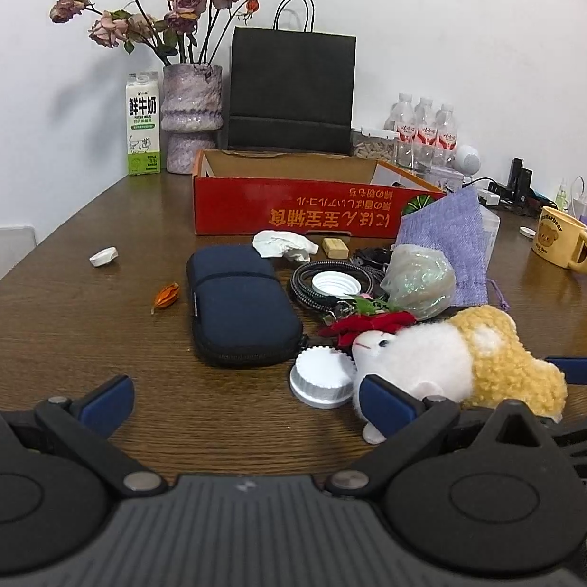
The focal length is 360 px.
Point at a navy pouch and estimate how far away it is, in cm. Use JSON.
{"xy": [246, 323], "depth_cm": 22.5}
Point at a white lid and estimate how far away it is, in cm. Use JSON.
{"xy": [322, 372], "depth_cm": 20.1}
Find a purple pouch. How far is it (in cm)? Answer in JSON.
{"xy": [449, 224], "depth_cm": 30.2}
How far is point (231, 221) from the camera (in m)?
0.41
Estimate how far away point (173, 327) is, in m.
0.26
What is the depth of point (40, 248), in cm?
37.9
